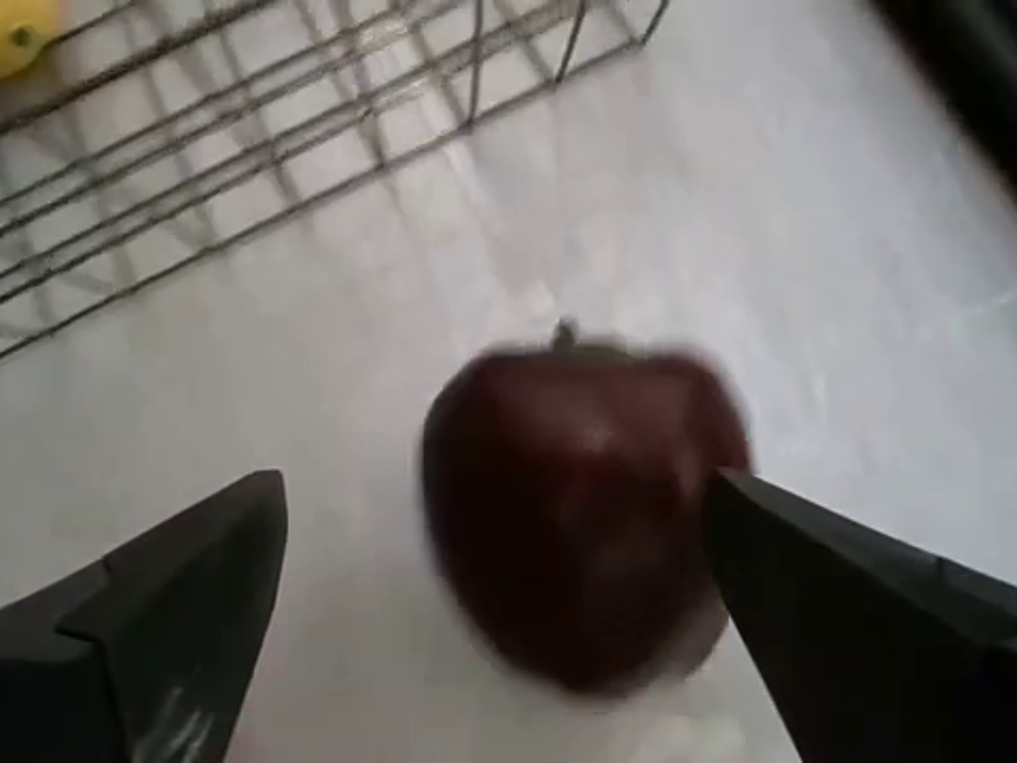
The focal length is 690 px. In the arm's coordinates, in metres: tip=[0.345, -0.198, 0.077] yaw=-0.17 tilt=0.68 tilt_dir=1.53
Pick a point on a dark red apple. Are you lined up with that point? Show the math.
Dark red apple: pixel (581, 509)
Going straight down, the gripper lands at: (504, 523)
Offset right in the image ≈ 0.014 m
Offset up in the image ≈ 0.001 m
Image right, in the arm's axes = (cos(yaw), sin(yaw)) = (cos(-0.17), sin(-0.17)) = (0.986, -0.169)
Image up, in the arm's axes = (-sin(yaw), cos(yaw)) = (0.169, 0.986)
Move = offset right · image right + offset up · image up = 0.014 · (0.986, -0.169) + 0.001 · (0.169, 0.986) = (0.014, -0.001) m
Target = tip + move = (0.345, -0.198) + (0.014, -0.001) = (0.359, -0.199) m
Distance to move = √(0.014² + (-0.001)²) = 0.014 m
Lined up (within 0.02 m)? 0.014 < 0.02, so yes
